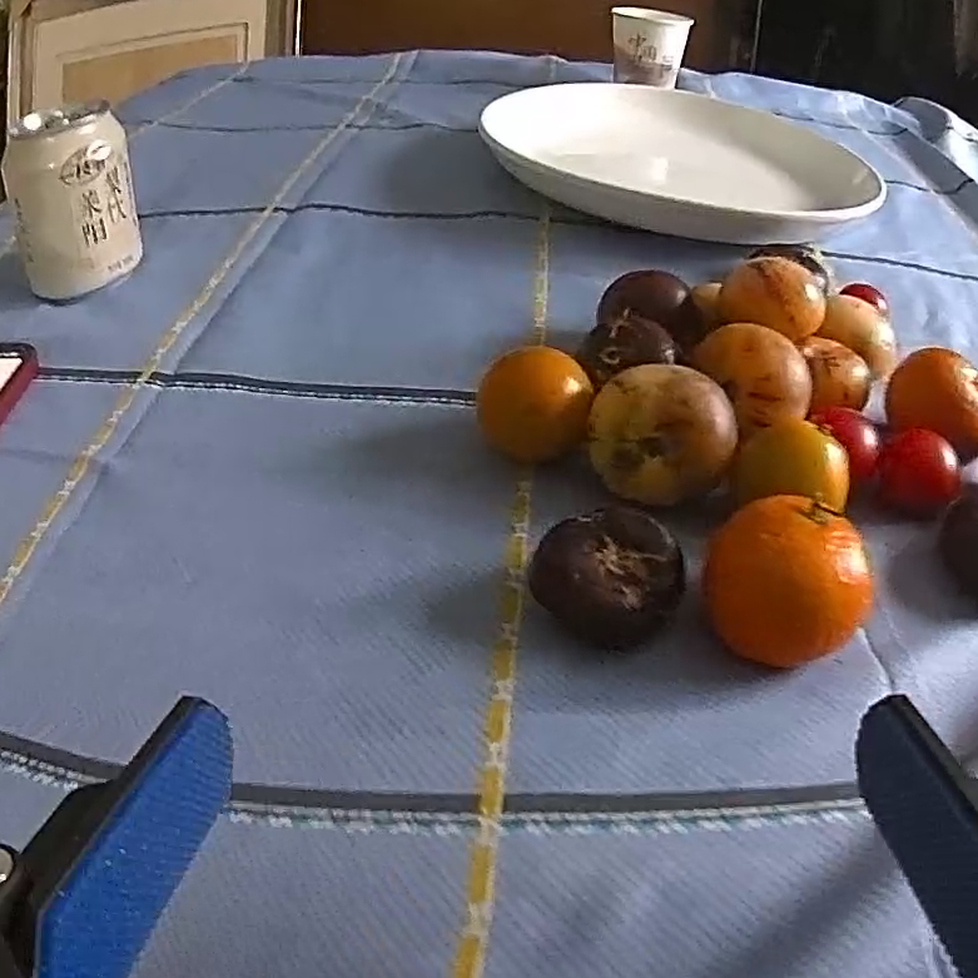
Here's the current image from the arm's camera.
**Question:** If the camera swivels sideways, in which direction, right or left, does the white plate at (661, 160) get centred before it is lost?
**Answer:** Right.

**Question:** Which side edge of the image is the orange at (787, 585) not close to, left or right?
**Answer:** Left.

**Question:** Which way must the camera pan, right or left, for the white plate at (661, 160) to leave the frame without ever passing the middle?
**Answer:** Left.

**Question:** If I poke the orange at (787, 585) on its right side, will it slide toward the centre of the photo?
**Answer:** Yes.

